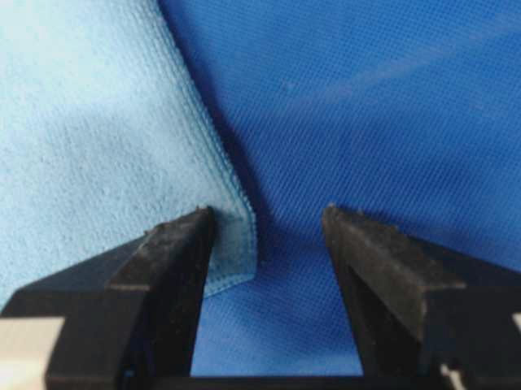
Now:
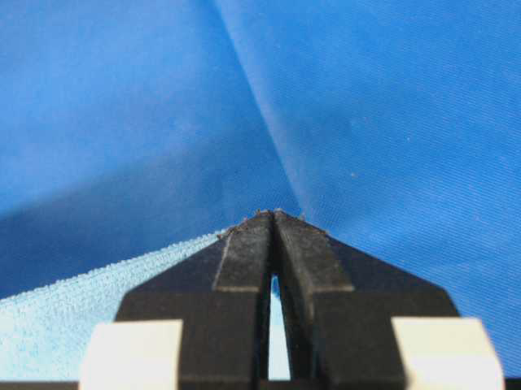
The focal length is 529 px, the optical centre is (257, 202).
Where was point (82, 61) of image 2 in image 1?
out of view
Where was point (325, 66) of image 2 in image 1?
out of view
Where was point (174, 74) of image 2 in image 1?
out of view
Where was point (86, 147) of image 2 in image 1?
out of view
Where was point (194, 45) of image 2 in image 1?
out of view
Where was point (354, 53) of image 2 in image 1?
out of view
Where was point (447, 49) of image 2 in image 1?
out of view
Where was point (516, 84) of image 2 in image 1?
out of view
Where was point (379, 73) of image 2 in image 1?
out of view
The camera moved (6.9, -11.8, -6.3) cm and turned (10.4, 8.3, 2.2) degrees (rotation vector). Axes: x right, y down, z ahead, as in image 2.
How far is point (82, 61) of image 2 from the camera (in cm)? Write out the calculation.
Same point in image 1: out of view, so can't triangulate
Depth ≈ 26.4 cm
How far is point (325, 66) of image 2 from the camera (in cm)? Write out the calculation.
Same point in image 1: out of view, so can't triangulate
Depth ≈ 26.4 cm
